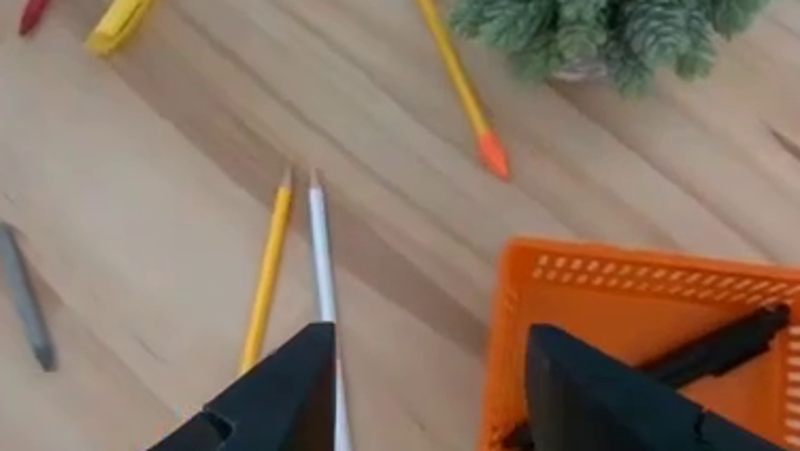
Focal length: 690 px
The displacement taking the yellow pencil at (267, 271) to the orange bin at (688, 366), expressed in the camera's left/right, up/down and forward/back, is 20.2 cm right, 4.3 cm down and 3.8 cm back.
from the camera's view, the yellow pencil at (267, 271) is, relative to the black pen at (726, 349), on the left.
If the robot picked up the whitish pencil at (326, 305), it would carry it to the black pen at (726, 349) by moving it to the right in the frame.
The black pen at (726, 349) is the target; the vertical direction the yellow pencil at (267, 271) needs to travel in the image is down.
